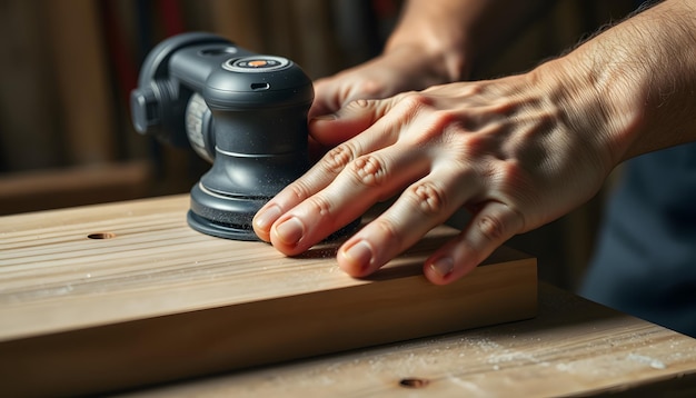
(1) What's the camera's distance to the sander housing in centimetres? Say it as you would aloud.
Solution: seventy-four centimetres
